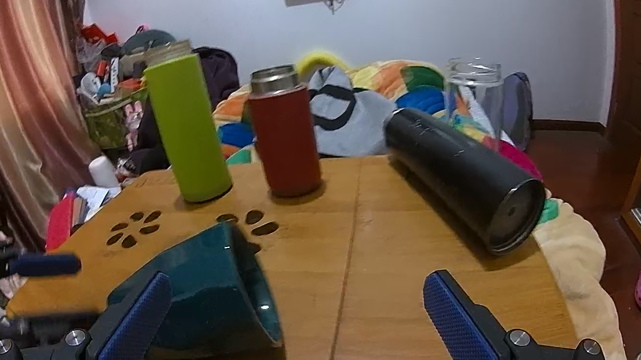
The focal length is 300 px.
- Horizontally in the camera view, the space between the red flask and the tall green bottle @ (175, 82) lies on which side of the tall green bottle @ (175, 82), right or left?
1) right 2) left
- 1) right
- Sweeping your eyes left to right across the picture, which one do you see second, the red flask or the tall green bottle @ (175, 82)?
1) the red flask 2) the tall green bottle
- 1) the red flask
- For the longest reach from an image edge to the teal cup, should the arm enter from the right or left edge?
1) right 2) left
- 1) right
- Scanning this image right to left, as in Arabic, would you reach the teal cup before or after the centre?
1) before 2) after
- 2) after
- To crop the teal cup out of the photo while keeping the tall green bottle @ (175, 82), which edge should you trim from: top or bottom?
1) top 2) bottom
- 2) bottom
